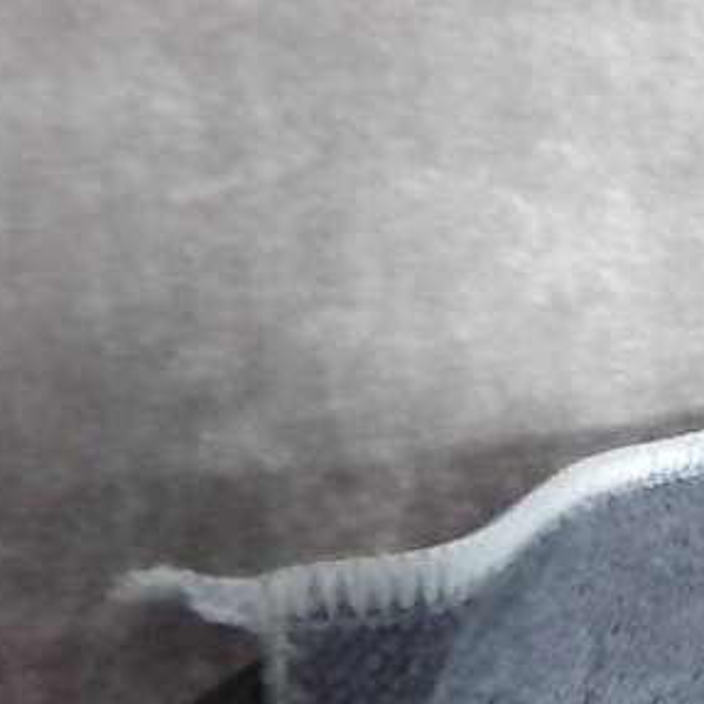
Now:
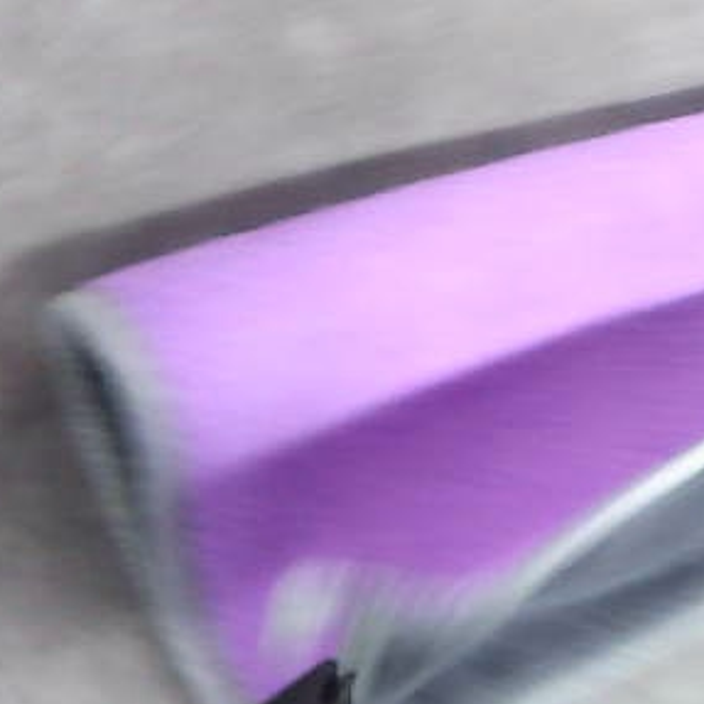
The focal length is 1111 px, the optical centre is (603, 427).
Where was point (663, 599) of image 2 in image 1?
out of view
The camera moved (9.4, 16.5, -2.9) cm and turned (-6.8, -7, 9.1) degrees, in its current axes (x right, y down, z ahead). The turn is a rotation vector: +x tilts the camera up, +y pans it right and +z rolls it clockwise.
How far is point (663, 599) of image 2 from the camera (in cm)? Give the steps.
Match in image 1: out of view, so can't triangulate
Estimated depth ≈ 23.7 cm
